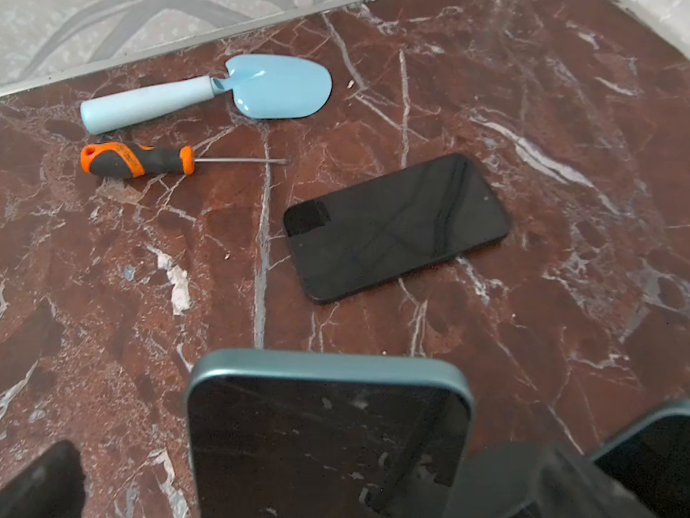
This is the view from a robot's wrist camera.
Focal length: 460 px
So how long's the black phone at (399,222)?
14.8 centimeters
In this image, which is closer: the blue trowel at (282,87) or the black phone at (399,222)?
the black phone
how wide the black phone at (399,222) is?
6.9 centimeters
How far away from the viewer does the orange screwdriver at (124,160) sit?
32.7 centimeters
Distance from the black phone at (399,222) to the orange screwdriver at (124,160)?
19.9 centimeters
